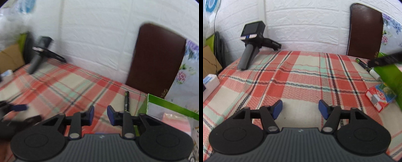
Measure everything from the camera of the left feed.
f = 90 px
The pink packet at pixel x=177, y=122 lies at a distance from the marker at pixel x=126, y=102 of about 16.1 cm.
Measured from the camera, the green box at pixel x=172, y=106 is 18.5 cm away.
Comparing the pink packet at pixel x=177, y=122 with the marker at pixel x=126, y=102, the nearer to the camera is the pink packet.
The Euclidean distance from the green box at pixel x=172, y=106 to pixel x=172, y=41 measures 19.7 cm.
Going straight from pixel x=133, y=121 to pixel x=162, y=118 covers 17.2 cm.
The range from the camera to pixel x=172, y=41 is 21.0 cm.
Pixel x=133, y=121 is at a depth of 8.3 cm.
